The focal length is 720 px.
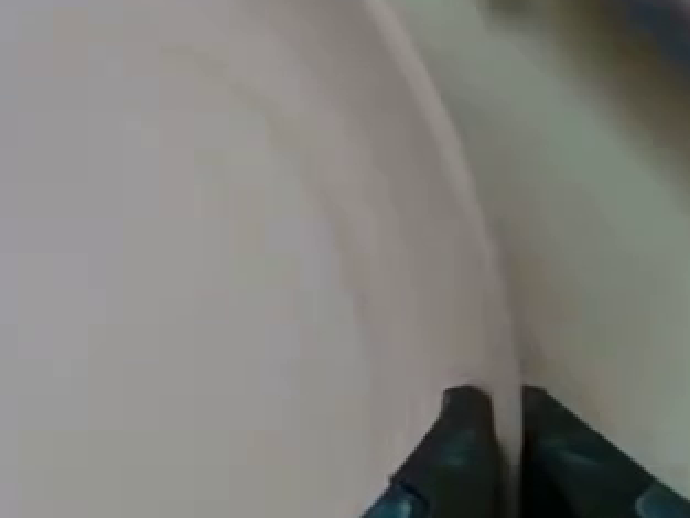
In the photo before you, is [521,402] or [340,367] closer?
[521,402]

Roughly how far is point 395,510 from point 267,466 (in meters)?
0.090

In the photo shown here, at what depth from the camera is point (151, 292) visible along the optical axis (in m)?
0.159

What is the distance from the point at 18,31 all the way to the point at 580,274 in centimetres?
13.5

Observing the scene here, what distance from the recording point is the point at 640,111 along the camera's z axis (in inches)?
6.59

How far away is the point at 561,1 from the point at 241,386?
0.116 metres

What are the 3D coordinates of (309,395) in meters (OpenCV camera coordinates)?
(-0.007, 0.027, 0.143)

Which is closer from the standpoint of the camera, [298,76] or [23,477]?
[298,76]

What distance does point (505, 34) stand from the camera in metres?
0.170

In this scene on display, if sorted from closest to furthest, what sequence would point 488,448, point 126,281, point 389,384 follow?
point 488,448 → point 389,384 → point 126,281

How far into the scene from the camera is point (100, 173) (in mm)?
159

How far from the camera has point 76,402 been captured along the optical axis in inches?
6.73

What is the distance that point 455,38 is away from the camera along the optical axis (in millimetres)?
172

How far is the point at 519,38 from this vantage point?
0.557ft

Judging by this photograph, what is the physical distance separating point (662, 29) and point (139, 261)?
0.132 m

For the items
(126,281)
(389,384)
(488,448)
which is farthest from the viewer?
(126,281)

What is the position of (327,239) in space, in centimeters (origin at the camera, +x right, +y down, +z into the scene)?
(-0.3, -0.4, 13.8)

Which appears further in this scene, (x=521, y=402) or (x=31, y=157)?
(x=31, y=157)

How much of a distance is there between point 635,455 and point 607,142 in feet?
0.263

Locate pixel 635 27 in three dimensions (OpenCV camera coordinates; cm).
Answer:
(7.0, -5.6, 16.6)

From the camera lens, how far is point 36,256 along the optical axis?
17.0 cm

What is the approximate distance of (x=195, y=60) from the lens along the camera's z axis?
143 millimetres
